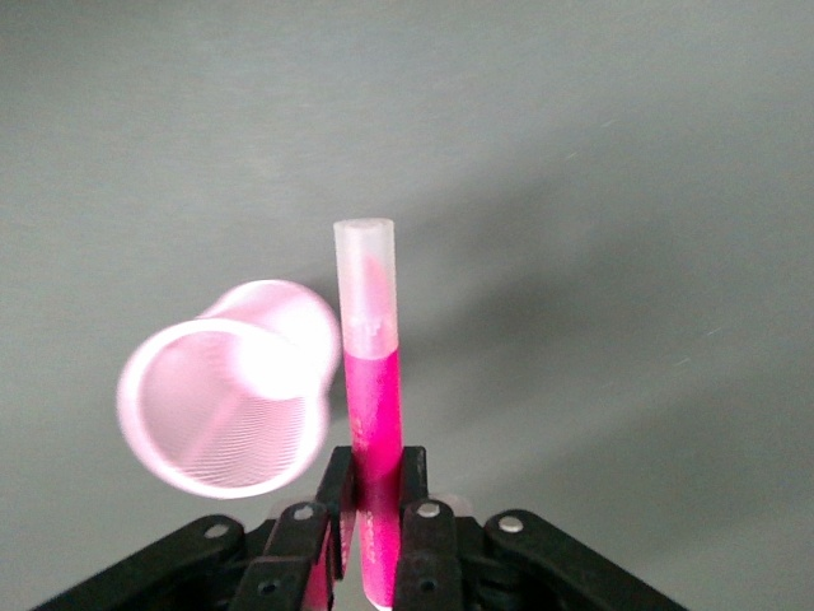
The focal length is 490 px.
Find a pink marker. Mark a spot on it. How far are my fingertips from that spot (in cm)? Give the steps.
Where the fingertips would meet: pixel (379, 497), depth ≈ 16.4 cm
Pink marker: pixel (365, 251), depth ≈ 12.4 cm
Forward = object depth − fingertip depth = 12.4 − 16.4 = -4.0 cm
Right of the fingertips ≈ -0.1 cm
Down from the fingertips ≈ -7.7 cm
Distance = √(forward² + right² + down²) = √((-4.0)² + (-0.1)² + (-7.7)²) = 8.7 cm
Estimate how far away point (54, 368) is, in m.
0.319
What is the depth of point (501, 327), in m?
0.317
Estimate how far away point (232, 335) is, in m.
0.306
